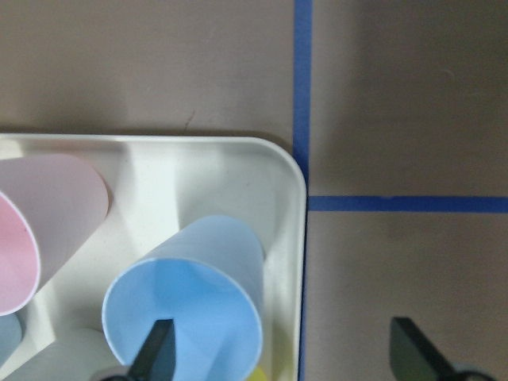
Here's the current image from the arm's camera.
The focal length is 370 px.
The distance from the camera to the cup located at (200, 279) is 24.0 cm.
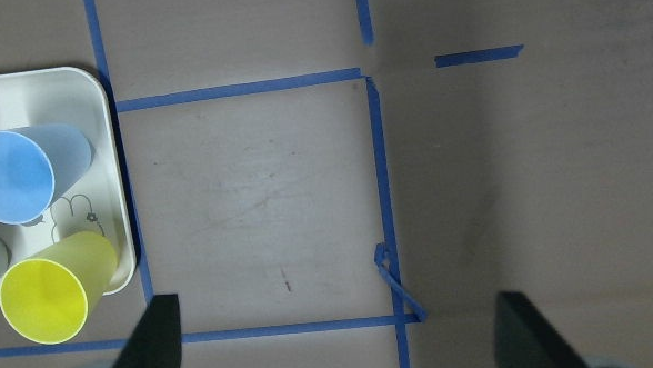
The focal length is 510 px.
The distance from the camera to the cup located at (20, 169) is 45.6 cm.
